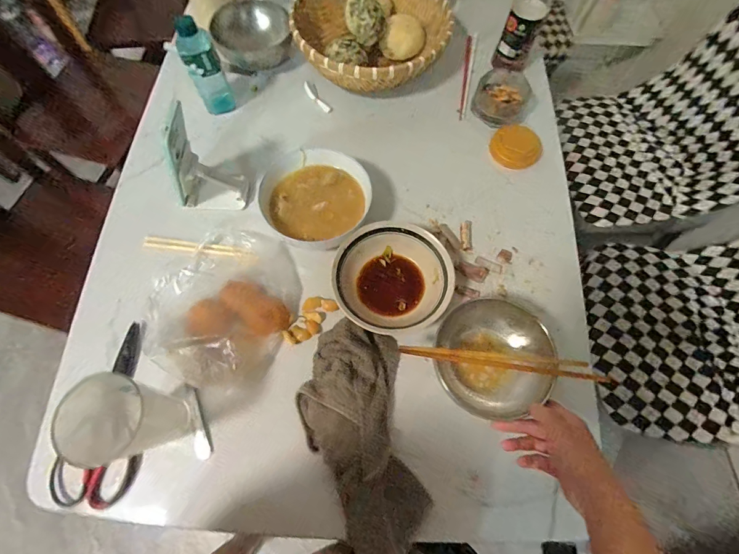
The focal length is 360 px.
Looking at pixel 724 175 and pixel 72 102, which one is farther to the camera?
pixel 72 102

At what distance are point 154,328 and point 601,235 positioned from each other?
3.399 ft

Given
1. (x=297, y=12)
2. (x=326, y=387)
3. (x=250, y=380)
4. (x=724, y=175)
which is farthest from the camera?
(x=724, y=175)

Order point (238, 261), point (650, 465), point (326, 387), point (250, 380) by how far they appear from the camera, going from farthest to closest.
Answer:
point (650, 465) → point (238, 261) → point (250, 380) → point (326, 387)

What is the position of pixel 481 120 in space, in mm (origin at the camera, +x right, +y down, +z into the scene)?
(215, -300, 693)

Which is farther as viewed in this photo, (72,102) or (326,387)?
(72,102)

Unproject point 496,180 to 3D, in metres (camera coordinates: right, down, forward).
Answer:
(0.225, -0.172, 0.642)

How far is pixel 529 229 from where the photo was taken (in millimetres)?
611

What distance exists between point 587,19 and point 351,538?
1.856 m

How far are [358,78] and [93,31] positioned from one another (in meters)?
1.450

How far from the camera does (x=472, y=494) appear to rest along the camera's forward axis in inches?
18.39

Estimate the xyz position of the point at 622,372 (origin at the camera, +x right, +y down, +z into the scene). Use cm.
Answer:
(55.6, 21.0, 79.3)

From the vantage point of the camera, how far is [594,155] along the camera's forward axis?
1021 millimetres

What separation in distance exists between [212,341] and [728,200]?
3.889 ft

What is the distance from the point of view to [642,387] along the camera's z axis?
77.6cm

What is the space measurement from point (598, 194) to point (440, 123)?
0.573m

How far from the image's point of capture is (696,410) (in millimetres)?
778

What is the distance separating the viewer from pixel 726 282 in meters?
0.851

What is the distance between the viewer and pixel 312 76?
2.337 ft

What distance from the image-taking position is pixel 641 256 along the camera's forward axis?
35.56 inches

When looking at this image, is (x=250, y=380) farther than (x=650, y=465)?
No

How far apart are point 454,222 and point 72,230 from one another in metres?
1.354

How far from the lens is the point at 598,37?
144.2 centimetres
